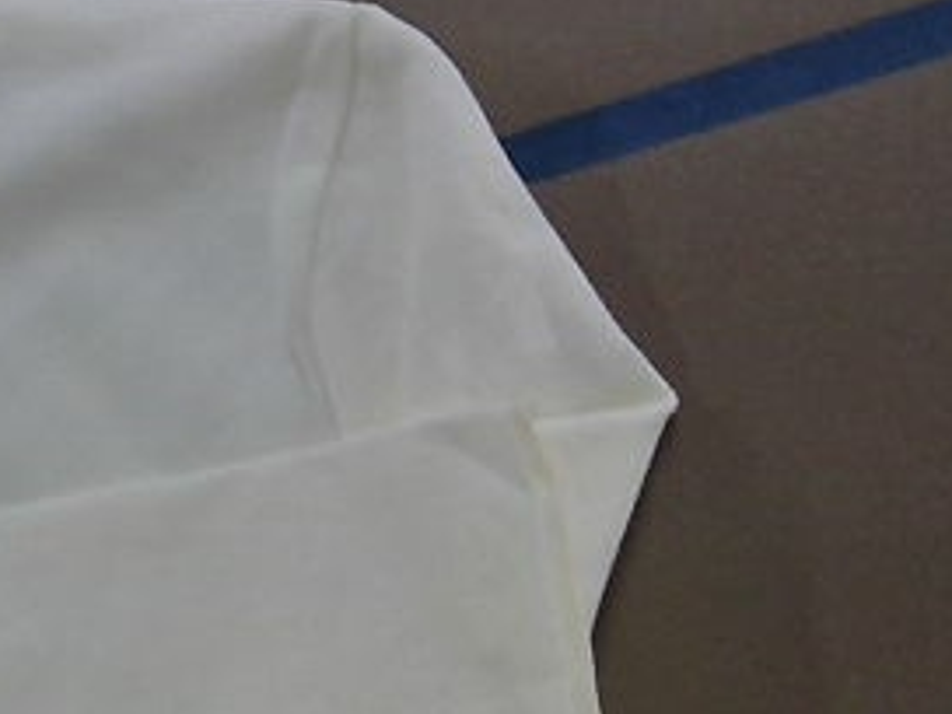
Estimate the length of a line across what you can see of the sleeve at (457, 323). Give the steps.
Actual span ≈ 5.0 cm
Endpoints: (333, 406), (566, 251)
Span in the image = sqrt((566 - 333)^2 + (406 - 251)^2) = 280 px
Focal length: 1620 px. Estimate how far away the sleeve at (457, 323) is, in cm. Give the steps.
Distance from the camera = focal length * actual span / span in the image = 1620 * 5.0 / 280 = 28.9 cm
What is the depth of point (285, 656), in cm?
28.7
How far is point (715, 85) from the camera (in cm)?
28.7
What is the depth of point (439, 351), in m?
0.288
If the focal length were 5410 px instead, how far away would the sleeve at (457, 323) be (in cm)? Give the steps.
Distance from the camera = focal length * actual span / span in the image = 5410 * 5.0 / 280 = 96.6 cm
